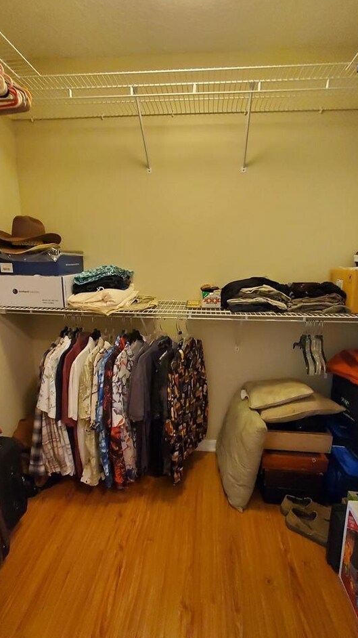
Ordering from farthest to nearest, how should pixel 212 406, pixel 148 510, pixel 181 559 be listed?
pixel 212 406 > pixel 148 510 > pixel 181 559

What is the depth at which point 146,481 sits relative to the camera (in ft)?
6.12

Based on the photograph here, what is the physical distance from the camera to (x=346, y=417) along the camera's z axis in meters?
1.72

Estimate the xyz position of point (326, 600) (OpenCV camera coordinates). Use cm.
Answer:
(63, 121, 121)

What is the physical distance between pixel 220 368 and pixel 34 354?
1.34 metres

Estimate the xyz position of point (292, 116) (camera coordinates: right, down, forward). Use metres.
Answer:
(0.65, -1.16, 1.72)

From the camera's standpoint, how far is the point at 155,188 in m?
1.85

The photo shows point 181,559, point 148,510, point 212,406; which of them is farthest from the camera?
point 212,406

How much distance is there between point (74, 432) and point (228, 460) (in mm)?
920

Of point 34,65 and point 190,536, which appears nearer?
point 190,536

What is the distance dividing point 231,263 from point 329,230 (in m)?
0.62

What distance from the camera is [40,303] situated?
5.45 feet

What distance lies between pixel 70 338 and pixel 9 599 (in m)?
1.19

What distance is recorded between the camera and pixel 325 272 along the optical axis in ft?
6.05

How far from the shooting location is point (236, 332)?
1.97m

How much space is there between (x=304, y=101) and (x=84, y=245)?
1.54 meters

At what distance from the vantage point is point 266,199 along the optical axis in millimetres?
1806

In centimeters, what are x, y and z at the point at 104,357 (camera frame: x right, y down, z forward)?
(-40, 21, 157)

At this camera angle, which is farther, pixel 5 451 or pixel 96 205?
pixel 96 205

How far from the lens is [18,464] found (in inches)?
57.7

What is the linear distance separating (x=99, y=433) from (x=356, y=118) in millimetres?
2273

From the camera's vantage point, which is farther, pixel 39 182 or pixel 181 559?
pixel 39 182

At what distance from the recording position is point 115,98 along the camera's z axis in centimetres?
168
